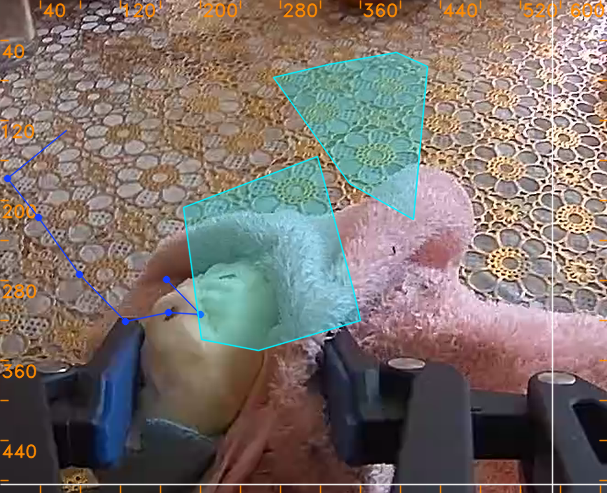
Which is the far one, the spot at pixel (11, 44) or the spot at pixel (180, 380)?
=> the spot at pixel (11, 44)
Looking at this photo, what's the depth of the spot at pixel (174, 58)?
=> 41.2 cm
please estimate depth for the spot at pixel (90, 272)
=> 28.3 cm
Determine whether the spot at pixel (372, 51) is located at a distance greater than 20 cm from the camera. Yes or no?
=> yes
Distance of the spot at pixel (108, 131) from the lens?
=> 35.6 cm
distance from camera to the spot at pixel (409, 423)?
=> 8.6 cm
